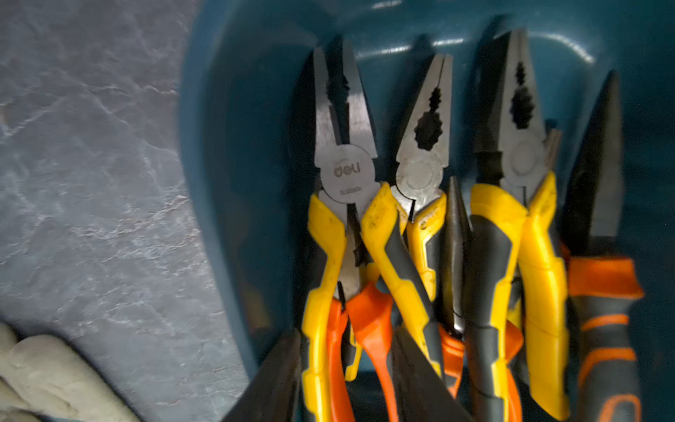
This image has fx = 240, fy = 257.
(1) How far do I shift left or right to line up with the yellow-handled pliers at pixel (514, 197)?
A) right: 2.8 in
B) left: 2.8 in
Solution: A
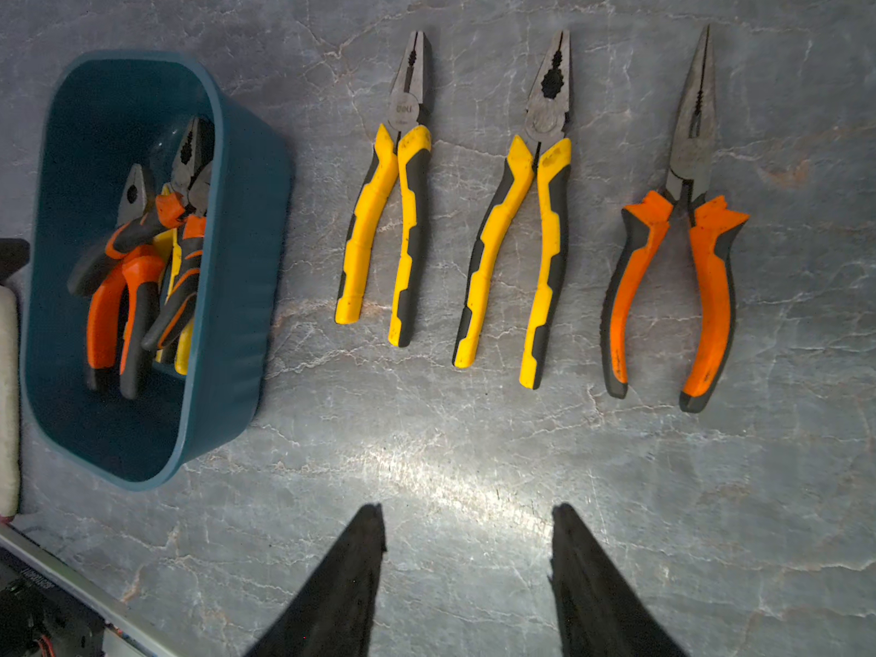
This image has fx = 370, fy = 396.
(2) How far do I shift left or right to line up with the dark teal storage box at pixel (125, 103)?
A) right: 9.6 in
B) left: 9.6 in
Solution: B
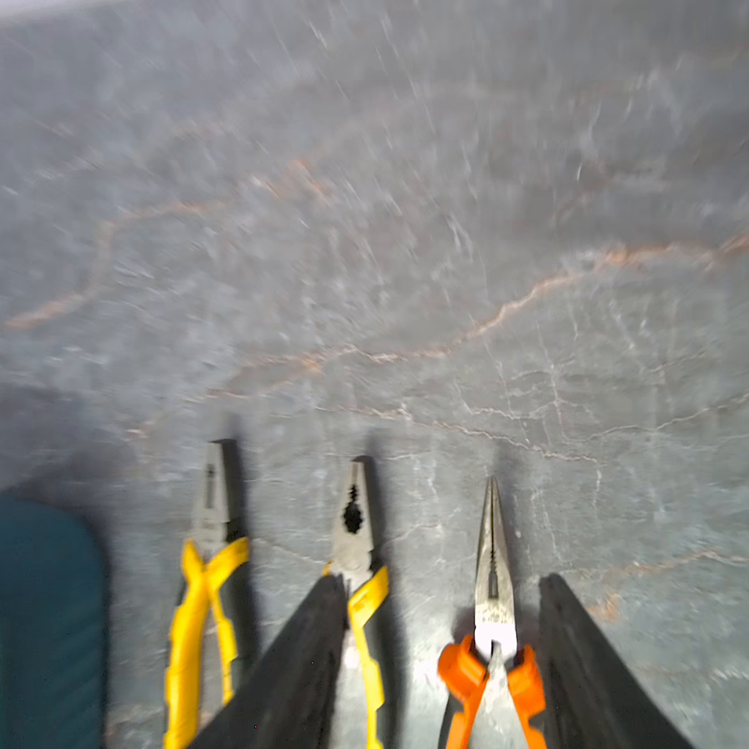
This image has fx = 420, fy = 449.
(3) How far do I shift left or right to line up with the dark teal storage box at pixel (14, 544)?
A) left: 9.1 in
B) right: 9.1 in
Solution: A
